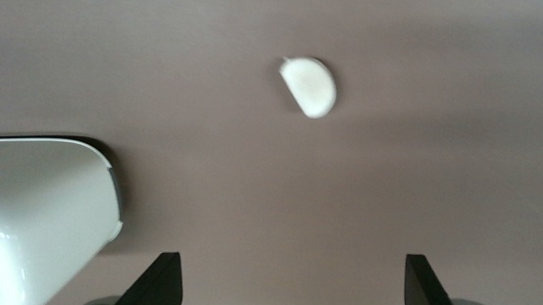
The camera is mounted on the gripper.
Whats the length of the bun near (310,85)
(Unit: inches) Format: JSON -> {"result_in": 2.5}
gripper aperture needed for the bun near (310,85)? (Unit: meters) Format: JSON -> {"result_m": 0.045}
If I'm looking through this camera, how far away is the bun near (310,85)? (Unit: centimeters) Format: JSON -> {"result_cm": 37.6}
